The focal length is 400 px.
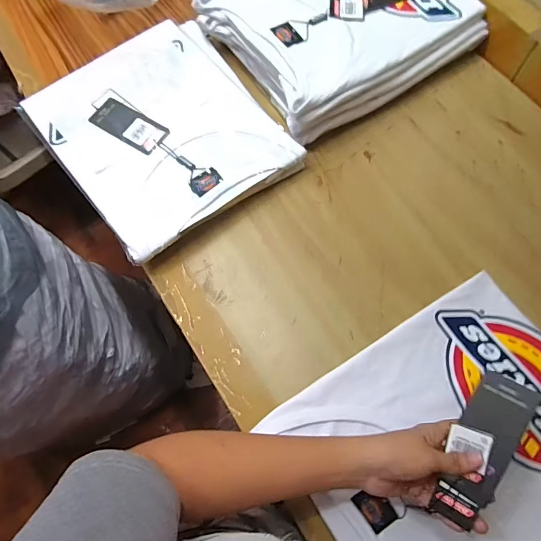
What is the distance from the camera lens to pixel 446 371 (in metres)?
0.44

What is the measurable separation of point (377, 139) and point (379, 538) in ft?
1.65

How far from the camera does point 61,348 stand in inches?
28.57

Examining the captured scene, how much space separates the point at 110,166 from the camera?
0.55 metres

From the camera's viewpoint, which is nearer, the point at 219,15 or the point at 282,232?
the point at 282,232

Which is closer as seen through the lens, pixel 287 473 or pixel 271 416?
pixel 287 473

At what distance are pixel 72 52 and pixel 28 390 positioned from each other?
0.57m

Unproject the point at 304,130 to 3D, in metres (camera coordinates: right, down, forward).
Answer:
(0.047, -0.186, 0.553)

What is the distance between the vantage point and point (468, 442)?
0.34m

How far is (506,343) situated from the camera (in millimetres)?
453

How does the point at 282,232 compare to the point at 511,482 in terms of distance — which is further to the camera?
the point at 282,232

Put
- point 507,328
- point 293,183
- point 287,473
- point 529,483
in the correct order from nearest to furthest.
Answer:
1. point 287,473
2. point 529,483
3. point 507,328
4. point 293,183

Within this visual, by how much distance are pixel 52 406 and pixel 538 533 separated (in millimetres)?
797

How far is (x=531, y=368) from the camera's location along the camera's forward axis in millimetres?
437

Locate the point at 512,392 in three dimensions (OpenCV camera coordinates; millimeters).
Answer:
(212, 107, 339)

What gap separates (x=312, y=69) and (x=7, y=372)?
0.64 metres

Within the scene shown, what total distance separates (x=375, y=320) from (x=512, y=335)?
157mm

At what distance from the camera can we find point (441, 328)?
46.1 cm

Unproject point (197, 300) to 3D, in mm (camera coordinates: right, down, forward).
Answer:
(-89, 39, 496)

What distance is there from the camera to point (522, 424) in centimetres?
33.0

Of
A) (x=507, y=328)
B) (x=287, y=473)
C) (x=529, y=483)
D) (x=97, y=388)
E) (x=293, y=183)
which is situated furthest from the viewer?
(x=97, y=388)

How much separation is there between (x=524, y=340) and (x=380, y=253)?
0.19 m

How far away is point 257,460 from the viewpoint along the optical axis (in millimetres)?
329
